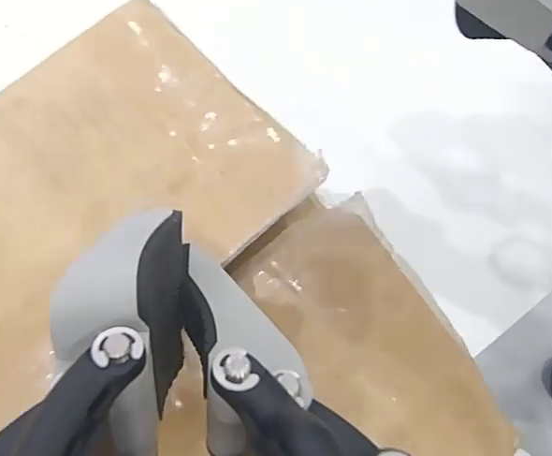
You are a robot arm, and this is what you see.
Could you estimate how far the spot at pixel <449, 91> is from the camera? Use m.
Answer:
0.409m
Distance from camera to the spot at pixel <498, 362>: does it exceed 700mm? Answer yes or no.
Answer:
Yes
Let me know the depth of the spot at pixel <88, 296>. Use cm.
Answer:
9.7cm
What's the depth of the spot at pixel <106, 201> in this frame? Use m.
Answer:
0.166m
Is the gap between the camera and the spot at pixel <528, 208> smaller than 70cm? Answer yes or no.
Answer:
Yes
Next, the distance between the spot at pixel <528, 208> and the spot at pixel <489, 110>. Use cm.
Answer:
8.7cm
